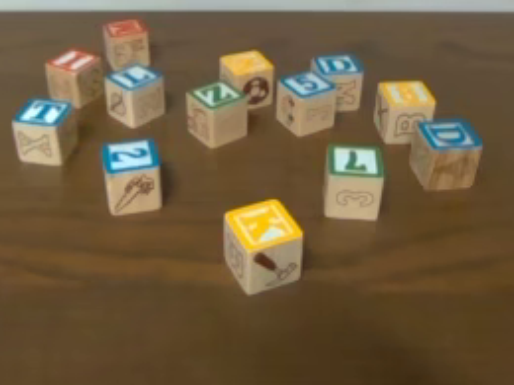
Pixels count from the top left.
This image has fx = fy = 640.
i need the depth for the yellow-faced cube seen at (404,97)
Measure in m. Roughly is fine.

0.42 m

Am I right that the yellow-faced cube seen at (404,97) is wider than 0.02 m?

Yes

What's the spatial distance between the wooden cube seen at (263,237) and the yellow-faced cube seen at (404,97)? Measure in m. Roughly is fine.

0.17 m

Before I do anything, I need to know how wide the wooden cube seen at (263,237) is. Measure in m. Roughly is fine.

0.04 m

